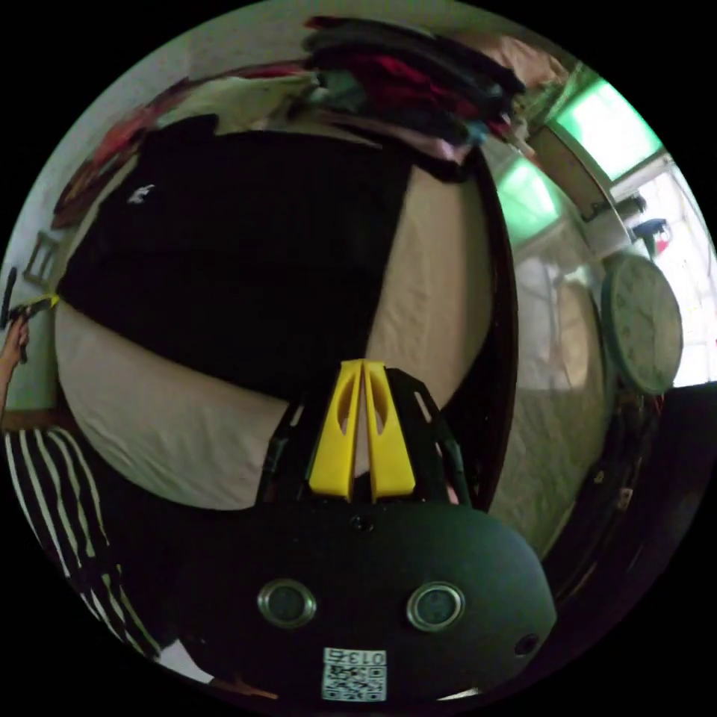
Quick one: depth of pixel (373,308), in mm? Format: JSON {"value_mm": 251}
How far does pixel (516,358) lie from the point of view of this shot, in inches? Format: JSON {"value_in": 8.7}
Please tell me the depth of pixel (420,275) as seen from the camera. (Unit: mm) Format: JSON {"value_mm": 266}
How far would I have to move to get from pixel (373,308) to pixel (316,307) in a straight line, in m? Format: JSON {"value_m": 0.070}
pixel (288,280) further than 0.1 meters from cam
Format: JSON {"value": true}
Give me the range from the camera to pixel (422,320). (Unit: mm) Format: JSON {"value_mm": 262}
